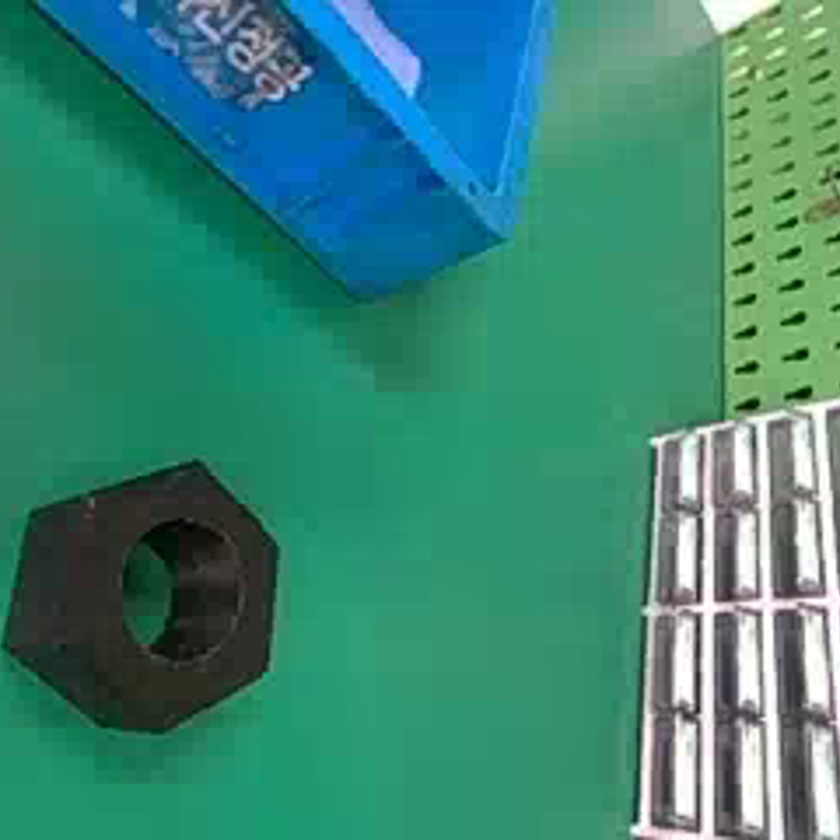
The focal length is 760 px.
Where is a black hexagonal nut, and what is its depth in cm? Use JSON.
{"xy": [138, 684], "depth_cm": 25.1}
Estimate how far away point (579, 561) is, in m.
0.557
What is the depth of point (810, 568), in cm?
52.5
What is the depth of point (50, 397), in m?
0.302
